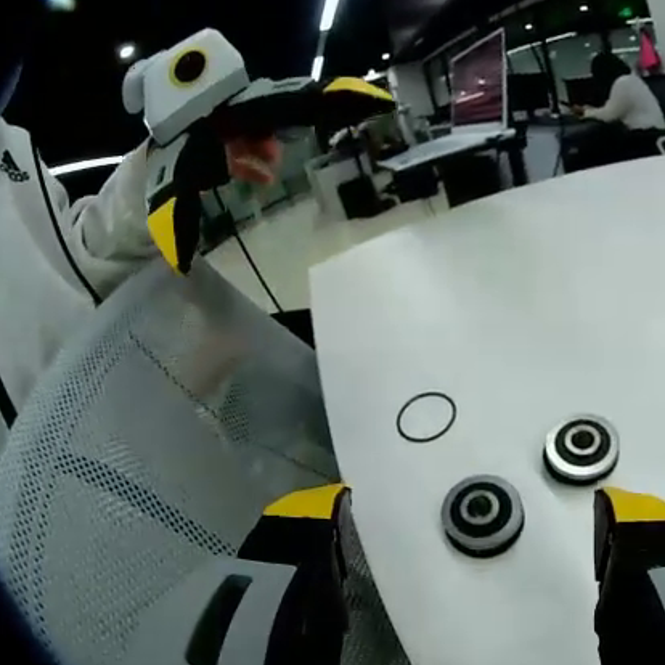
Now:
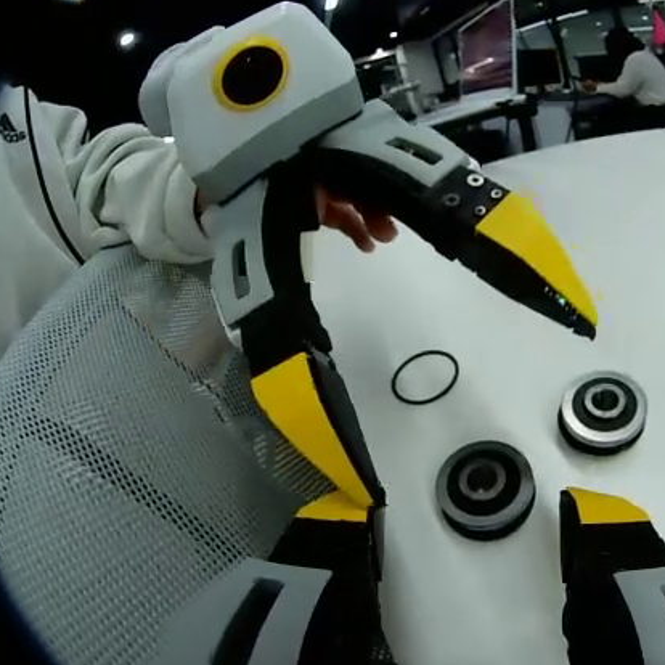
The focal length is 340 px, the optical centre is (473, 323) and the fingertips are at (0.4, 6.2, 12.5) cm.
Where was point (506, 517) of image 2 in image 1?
[500, 538]
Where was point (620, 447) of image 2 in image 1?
[596, 478]
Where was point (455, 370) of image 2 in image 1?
[453, 411]
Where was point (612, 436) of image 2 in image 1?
[589, 469]
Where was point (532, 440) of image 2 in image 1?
[521, 474]
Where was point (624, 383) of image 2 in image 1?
[599, 423]
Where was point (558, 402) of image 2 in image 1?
[542, 441]
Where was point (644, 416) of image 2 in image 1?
[618, 452]
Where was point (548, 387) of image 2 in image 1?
[534, 428]
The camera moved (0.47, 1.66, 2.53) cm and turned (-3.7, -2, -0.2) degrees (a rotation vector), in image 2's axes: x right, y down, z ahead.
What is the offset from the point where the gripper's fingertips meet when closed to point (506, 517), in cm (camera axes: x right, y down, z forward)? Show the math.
Same point in image 1: (500, 538)
Lens distortion: too large to triangulate
Depth ≈ 11.6 cm
Right of the camera ≈ 1.3 cm
Down from the camera ≈ 7.5 cm
From the fingertips = (right, down, depth) - fingertips = (1.3, 7.5, 11.6) - (0.4, 6.2, 12.5) = (0.9, 1.3, -0.9) cm
Between the fingers? maybe
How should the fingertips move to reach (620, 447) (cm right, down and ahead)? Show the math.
Same point in image 1: (596, 478)
Lens distortion: significant, but it mostly cancels in the depth
Corrected for the turn = (596, 478) rotated by (3.7, 2, 0.2) degrees = (606, 454)
Disparity in x = 606 - 620 = -14 px
Pixels from centre = 606 - 473 = 133 px
Depth = (focal length × move right - pixels from centre × move ahead) / disparity = (340 × 0.47 - 133 × 2.53) / (-14) = (159.8 - 336.49) / (-14) = -176.69 / (-14) = 12.6 cm
Right of the camera ≈ 6.2 cm
Down from the camera ≈ 5.2 cm
From the fingertips = (right, down, depth) - fingertips = (6.2, 5.2, 12.6) - (0.4, 6.2, 12.5) = (5.8, -1.0, 0.1) cm
Between the fingers? no
